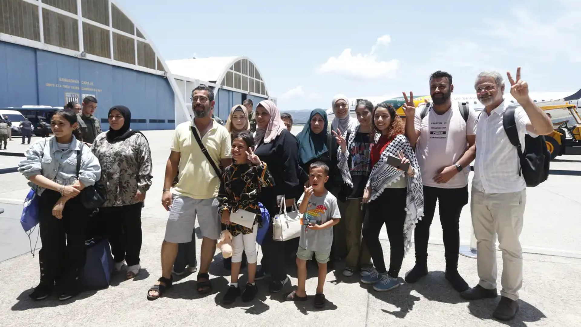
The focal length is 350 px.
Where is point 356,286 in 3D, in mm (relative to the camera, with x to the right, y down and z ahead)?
(656, 1227, 3482)

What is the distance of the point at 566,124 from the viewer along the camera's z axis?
14.0 metres

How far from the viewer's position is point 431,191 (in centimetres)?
341

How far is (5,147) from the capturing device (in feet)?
51.6

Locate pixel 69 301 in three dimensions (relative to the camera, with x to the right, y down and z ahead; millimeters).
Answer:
(-1962, 1225, 3102)

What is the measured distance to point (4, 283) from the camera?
11.1 ft

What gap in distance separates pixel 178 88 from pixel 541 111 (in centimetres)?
4376

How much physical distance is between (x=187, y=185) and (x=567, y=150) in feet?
49.8

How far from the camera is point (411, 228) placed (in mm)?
3254

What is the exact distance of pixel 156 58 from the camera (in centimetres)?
3775

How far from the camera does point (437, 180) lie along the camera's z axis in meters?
3.28

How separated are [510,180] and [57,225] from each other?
3.95m

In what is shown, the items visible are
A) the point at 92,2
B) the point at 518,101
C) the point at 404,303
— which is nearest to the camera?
the point at 518,101

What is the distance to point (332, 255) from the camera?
13.4ft

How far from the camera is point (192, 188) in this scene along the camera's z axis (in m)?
3.28

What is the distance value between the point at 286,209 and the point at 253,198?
0.40 metres

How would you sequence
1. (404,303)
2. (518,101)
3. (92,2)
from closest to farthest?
(518,101)
(404,303)
(92,2)

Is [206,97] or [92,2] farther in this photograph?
[92,2]

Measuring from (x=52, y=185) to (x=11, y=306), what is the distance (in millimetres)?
1078

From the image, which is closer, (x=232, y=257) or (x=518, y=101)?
(x=518, y=101)

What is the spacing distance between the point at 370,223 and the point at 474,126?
1340mm

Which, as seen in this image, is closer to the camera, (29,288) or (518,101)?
(518,101)

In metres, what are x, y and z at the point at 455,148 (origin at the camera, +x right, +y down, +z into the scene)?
(1.55, -0.14, 3.29)
